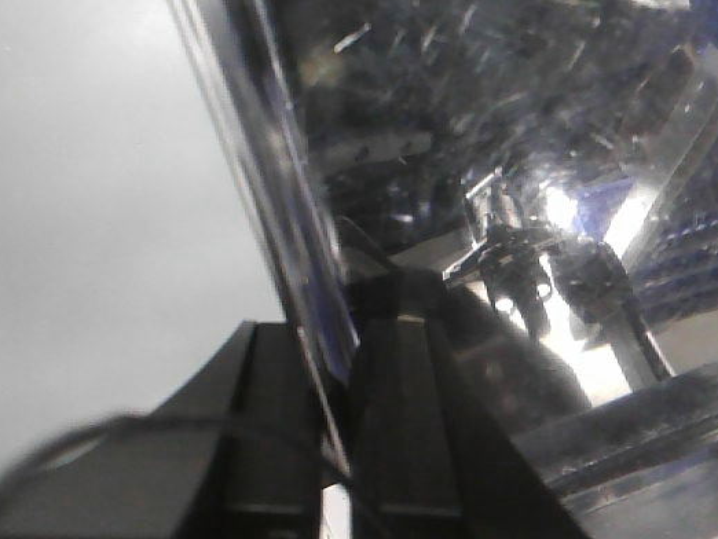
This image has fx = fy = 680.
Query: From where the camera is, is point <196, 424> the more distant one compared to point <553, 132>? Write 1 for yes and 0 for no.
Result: 0
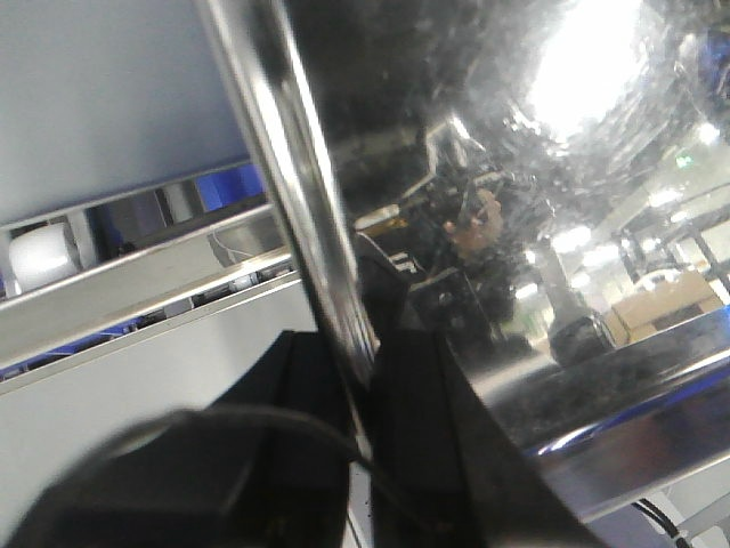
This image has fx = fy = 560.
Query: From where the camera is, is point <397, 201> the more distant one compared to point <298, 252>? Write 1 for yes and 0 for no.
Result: 1
